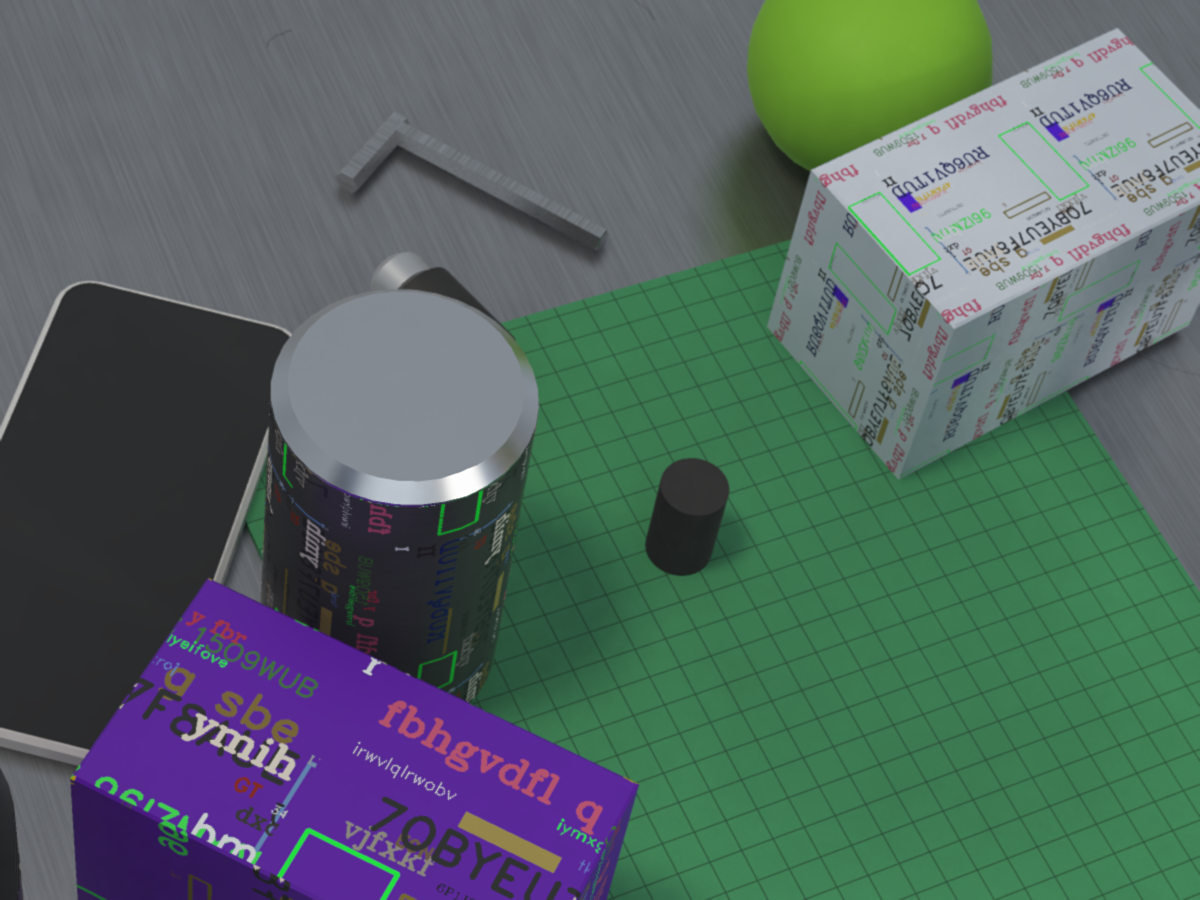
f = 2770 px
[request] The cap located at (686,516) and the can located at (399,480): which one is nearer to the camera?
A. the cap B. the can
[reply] B.
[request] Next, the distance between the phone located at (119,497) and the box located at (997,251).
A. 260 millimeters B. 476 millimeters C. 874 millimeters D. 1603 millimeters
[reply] A.
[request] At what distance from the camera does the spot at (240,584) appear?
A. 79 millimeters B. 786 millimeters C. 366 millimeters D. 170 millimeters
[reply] B.
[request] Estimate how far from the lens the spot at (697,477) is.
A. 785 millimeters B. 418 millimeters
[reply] A.
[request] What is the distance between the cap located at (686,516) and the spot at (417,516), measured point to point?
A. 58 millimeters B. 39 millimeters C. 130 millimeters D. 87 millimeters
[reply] C.
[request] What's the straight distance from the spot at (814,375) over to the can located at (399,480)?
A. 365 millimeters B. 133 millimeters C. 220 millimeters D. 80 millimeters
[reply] C.
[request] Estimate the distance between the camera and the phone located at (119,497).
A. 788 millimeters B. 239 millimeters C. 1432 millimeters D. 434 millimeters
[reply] A.
